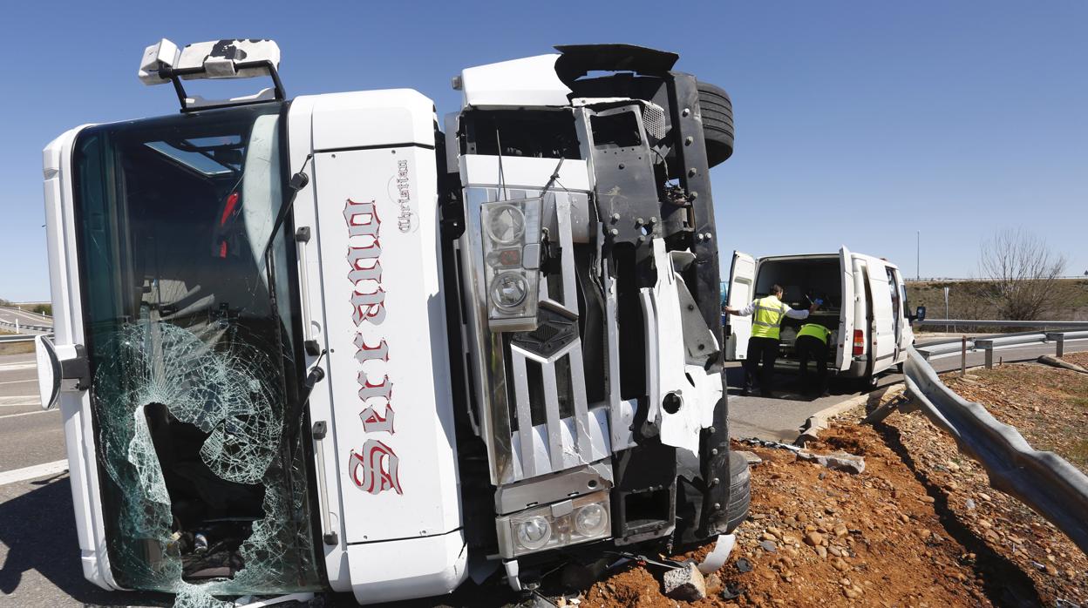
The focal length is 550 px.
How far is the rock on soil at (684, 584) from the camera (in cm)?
243.4
